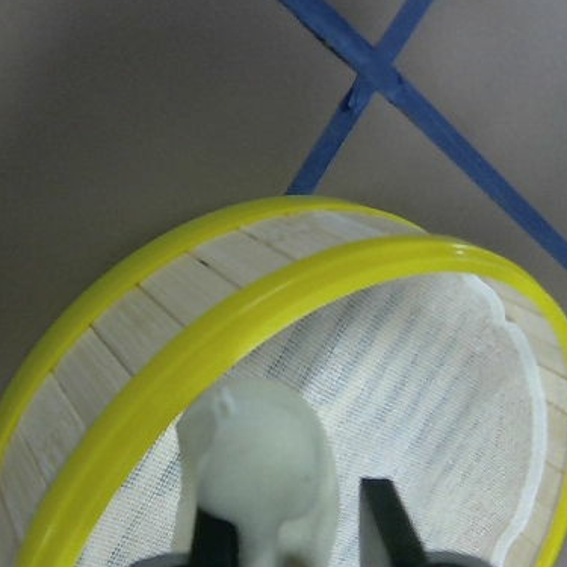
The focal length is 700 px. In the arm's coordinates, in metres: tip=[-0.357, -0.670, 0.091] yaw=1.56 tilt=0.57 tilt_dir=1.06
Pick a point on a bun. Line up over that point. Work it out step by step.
Bun: at (254, 474)
Where the gripper would land: (297, 522)
Offset right in the picture ≈ -0.011 m
Offset up in the picture ≈ 0.018 m
Picture right, in the arm's axes = (cos(yaw), sin(yaw)) = (cos(1.56), sin(1.56)) = (0.011, 1.000)
Picture up, in the arm's axes = (-sin(yaw), cos(yaw)) = (-1.000, 0.011)
Move = offset right × picture right + offset up × picture up = -0.011 × (0.011, 1.000) + 0.018 × (-1.000, 0.011) = (-0.018, -0.011) m
New position = tip + move = (-0.357, -0.670) + (-0.018, -0.011) = (-0.375, -0.681) m
Length of the move = √((-0.018)² + (-0.011)²) = 0.021 m
Lined up to begin with (within 0.02 m)? 0.021 ≥ 0.02, so no
